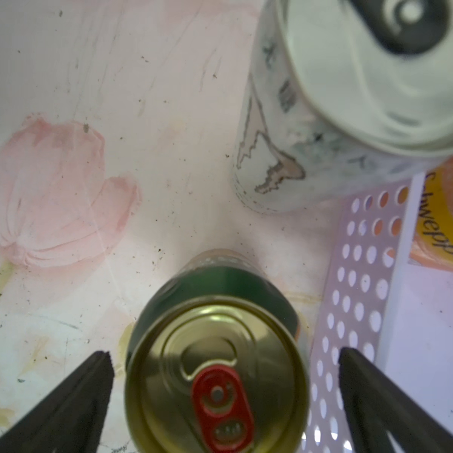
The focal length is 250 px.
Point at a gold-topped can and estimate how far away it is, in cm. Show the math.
Location: (215, 392)
Endpoints: (127, 351), (300, 351)
Size in pixels = 300 − 127 = 173 px
Real size ≈ 5.1 cm
Depth = focal length × real size ÷ size in pixels = 250 × 5.1 ÷ 173 = 7.4 cm
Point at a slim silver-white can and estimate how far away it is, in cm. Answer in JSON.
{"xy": [384, 85], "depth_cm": 4.9}
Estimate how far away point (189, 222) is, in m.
0.191
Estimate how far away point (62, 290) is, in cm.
18.8
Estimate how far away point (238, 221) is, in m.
0.192
